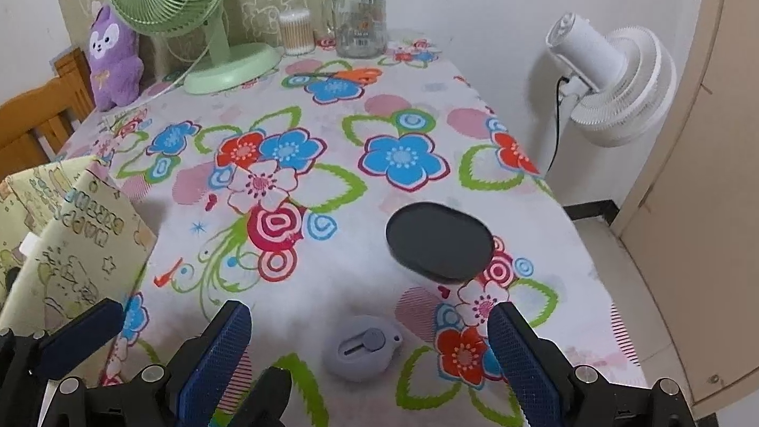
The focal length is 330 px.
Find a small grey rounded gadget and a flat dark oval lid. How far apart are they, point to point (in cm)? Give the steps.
Small grey rounded gadget: pixel (362, 351), depth: about 17.2 cm
Flat dark oval lid: pixel (439, 242), depth: about 21.2 cm
Difference in the image plane: about 7.7 cm
Depth difference = 21.2 - 17.2 = 4.0 cm
Total distance = sqrt(difference in the image plane^2 + depth difference^2) = sqrt(7.7^2 + 4.0^2) = 8.7 cm
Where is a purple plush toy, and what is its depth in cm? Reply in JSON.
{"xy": [113, 56], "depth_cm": 40.9}
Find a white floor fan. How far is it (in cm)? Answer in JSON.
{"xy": [611, 86], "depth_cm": 46.7}
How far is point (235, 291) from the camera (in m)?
0.211
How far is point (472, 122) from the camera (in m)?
0.337
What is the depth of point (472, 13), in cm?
55.4
